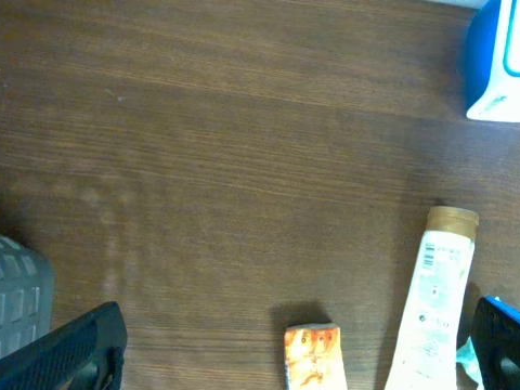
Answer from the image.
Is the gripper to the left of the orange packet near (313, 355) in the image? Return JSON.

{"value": true}

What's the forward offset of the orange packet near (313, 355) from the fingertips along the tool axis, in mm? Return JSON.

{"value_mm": 158}

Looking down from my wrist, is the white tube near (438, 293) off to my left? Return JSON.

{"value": false}

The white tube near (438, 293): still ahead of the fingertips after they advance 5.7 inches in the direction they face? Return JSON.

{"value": true}

